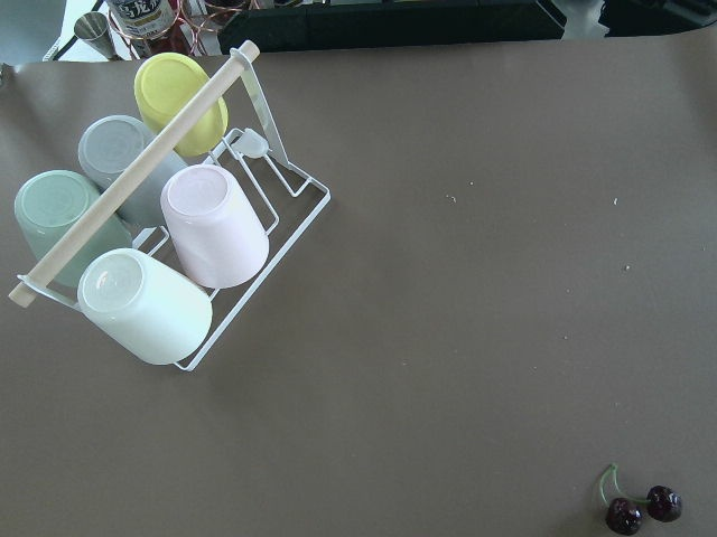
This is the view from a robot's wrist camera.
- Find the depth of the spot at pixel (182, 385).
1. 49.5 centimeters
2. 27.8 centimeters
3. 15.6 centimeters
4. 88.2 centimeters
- 1
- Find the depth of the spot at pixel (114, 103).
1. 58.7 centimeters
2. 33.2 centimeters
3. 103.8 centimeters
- 1
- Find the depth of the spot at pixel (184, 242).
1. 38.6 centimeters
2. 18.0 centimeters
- 1
